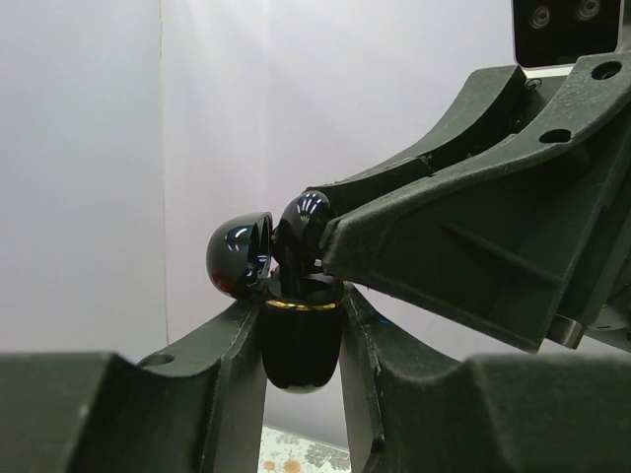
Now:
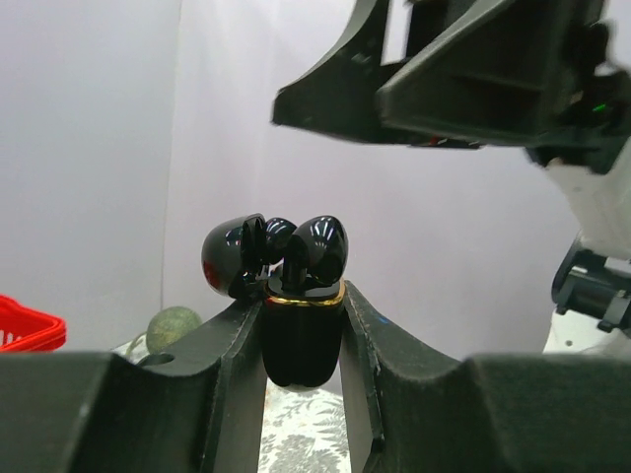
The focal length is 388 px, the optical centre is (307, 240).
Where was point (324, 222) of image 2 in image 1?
moved
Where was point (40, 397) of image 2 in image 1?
on the gripper
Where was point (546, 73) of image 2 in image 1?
moved
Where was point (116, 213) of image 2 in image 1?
[109, 274]
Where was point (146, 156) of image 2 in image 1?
[137, 206]
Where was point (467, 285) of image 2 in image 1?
hidden
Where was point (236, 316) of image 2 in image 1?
on the gripper
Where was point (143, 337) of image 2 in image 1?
hidden
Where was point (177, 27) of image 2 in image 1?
[160, 62]
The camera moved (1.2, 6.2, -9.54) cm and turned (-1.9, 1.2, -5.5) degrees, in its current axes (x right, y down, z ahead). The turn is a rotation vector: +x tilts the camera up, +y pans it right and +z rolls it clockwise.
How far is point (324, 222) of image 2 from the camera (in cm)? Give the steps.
Match in image 1: it moved, so can't triangulate
Depth ~ 10.0 cm
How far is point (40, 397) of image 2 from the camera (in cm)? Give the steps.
Match in image 1: it moves with the camera, so can't triangulate
Depth ~ 3.2 cm
